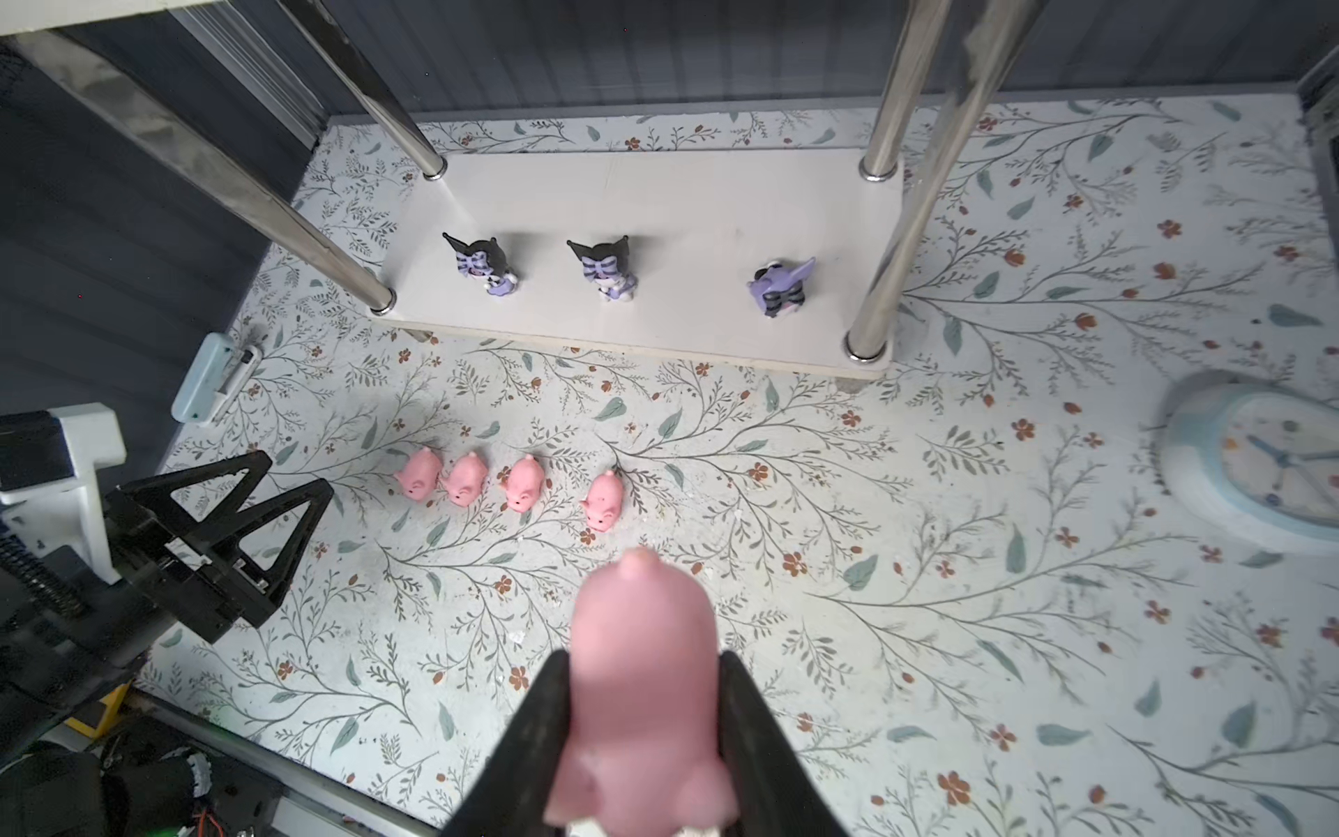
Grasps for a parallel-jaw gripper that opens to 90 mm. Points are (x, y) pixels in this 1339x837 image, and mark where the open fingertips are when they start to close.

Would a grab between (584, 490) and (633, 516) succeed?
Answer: Yes

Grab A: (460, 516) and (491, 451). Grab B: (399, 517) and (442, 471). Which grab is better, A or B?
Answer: A

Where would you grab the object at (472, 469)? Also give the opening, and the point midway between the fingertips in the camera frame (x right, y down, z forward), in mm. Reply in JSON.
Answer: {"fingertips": [[454, 451], [494, 511]], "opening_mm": 77, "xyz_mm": [-169, 66, 463]}

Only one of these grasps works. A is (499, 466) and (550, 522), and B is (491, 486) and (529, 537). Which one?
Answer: A

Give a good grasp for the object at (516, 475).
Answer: [[508, 465], [551, 510]]

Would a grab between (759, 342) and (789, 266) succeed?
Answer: Yes

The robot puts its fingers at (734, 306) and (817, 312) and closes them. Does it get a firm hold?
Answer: Yes

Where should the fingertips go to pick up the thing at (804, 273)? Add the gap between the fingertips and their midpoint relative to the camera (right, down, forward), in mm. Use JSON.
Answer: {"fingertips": [[772, 354], [787, 249]], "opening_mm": 89, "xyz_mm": [107, -80, 372]}

